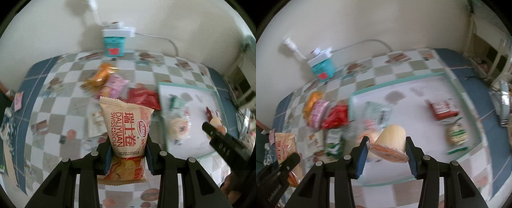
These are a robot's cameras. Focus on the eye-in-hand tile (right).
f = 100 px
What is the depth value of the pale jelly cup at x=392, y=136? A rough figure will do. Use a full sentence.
The range from the camera to the pale jelly cup at x=392, y=136 is 4 in.
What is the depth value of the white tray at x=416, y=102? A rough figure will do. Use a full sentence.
The range from the camera to the white tray at x=416, y=102 is 10 in.
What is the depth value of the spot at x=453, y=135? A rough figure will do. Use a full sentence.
The range from the camera to the spot at x=453, y=135 is 7 in.
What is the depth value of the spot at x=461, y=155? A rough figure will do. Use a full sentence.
The range from the camera to the spot at x=461, y=155 is 6 in.
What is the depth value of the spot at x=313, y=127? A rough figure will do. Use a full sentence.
The range from the camera to the spot at x=313, y=127 is 9 in.
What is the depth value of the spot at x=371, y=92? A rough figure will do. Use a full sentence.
The range from the camera to the spot at x=371, y=92 is 11 in.
